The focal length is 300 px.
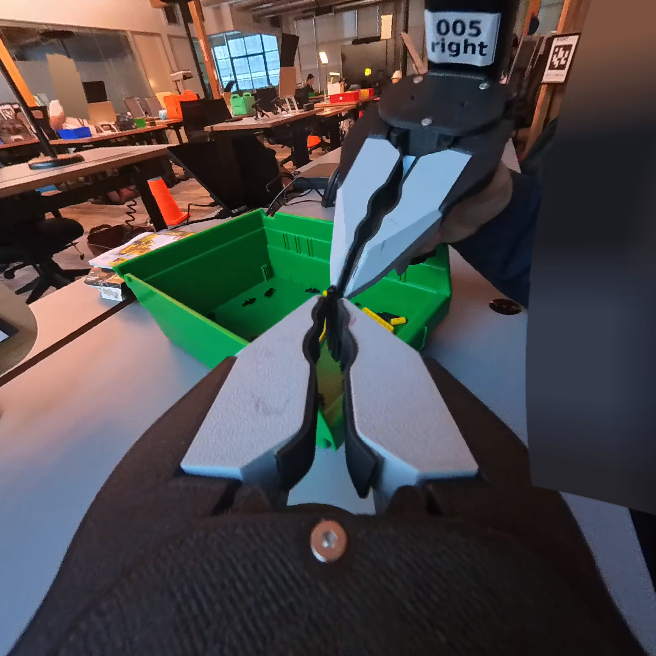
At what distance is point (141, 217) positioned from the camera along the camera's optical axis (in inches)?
135.83

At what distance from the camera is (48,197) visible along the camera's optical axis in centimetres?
145.4

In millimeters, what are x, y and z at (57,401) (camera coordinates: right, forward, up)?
(-280, 322, -76)

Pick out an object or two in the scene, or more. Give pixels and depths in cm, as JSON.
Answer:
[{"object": "grey table", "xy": [87, 378], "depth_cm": 34.6}, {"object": "green bin", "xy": [189, 280], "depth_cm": 39.2}]

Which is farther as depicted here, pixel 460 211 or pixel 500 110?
pixel 460 211

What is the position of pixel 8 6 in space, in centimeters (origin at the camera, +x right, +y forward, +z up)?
(-477.9, 466.1, 483.4)

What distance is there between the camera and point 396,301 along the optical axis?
0.363 metres

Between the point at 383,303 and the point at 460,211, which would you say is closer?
the point at 460,211

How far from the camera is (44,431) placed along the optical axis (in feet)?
0.960

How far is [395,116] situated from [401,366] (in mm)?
165

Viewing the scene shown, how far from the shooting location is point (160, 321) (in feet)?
1.130

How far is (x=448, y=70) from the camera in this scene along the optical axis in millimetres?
186

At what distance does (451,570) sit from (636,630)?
8.26 inches

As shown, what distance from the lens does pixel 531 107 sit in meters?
2.666

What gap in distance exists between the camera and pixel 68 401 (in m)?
0.321

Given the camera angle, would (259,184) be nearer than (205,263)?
No

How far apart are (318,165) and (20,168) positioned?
1742 mm

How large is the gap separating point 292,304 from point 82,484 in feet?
0.912
